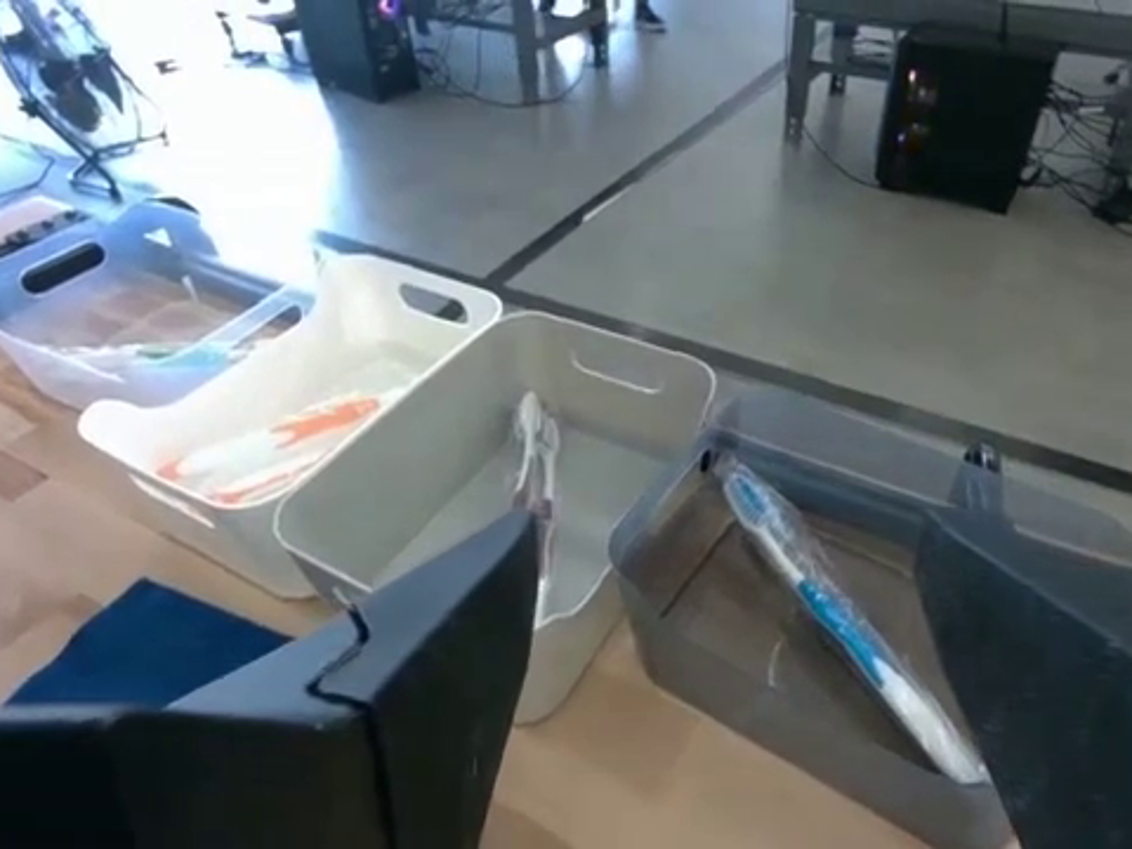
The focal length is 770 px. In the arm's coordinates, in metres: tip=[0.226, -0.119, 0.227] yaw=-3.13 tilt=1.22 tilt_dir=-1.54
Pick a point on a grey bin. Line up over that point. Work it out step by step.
Grey bin: at (706, 597)
Going straight down, the gripper lands: below the image
Offset right in the image ≈ -0.006 m
Offset up in the image ≈ 0.165 m
Image right, in the arm's axes = (cos(yaw), sin(yaw)) = (cos(-3.13), sin(-3.13)) = (-1.000, -0.012)
Image up, in the arm's axes = (-sin(yaw), cos(yaw)) = (0.012, -1.000)
Move = offset right * image right + offset up * image up = -0.006 * (-1.000, -0.012) + 0.165 * (0.012, -1.000) = (0.008, -0.165) m
New position = tip + move = (0.226, -0.119) + (0.008, -0.165) = (0.234, -0.284) m
Length of the move = sqrt(0.008^2 + (-0.165)^2) = 0.165 m
Lined up before the move (within 0.02 m)? 0.165 >= 0.02, so no
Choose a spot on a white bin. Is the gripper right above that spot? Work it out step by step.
White bin: at (411, 486)
Going straight down, the gripper lands: below the image
Offset right in the image ≈ -0.161 m
Offset up in the image ≈ 0.214 m
Image right, in the arm's axes = (cos(yaw), sin(yaw)) = (cos(-3.13), sin(-3.13)) = (-1.000, -0.012)
Image up, in the arm's axes = (-sin(yaw), cos(yaw)) = (0.012, -1.000)
Move = offset right * image right + offset up * image up = -0.161 * (-1.000, -0.012) + 0.214 * (0.012, -1.000) = (0.164, -0.212) m
New position = tip + move = (0.226, -0.119) + (0.164, -0.212) = (0.390, -0.331) m
Length of the move = sqrt(0.164^2 + (-0.212)^2) = 0.268 m
Lined up (within 0.02 m)? 0.268 >= 0.02, so no
